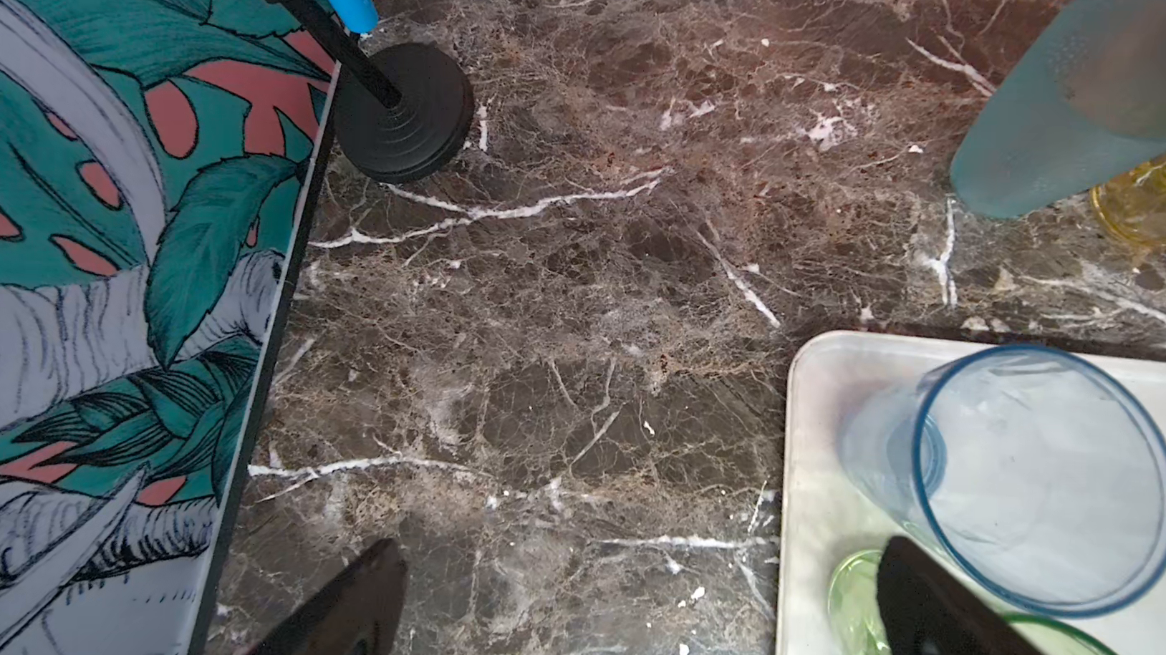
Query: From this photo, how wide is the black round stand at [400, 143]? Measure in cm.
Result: 11.2 centimetres.
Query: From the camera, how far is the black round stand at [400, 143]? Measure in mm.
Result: 373 millimetres.
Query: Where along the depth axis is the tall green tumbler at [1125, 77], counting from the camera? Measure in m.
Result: 0.222 metres.
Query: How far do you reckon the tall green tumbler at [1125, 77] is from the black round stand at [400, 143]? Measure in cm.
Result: 43.6 centimetres.
